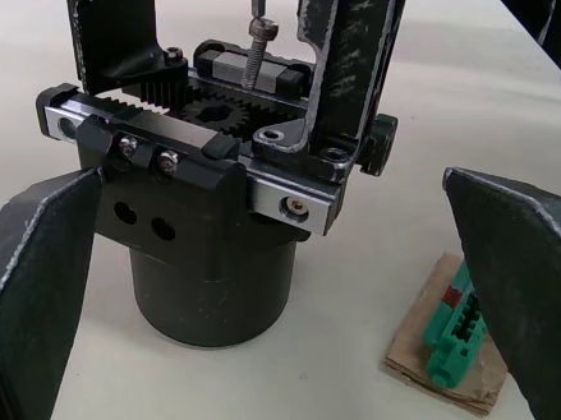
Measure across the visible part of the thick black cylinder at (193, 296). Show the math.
Real size ≈ 4.2 cm
Opposite edges: (136, 300), (288, 292)
Size in the image = √((288 - 136)² + (300 - 292)²) = 152 px
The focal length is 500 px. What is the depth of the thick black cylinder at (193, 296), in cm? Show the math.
Depth = focal length × real size / size in the image = 500 × 4.2 / 152 = 13.8 cm
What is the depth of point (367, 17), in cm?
8.3
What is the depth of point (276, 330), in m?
0.136
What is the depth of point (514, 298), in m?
0.076
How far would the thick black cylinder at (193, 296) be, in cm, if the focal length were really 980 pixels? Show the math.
Depth = focal length × real size / size in the image = 980 × 4.2 / 152 = 27.1 cm
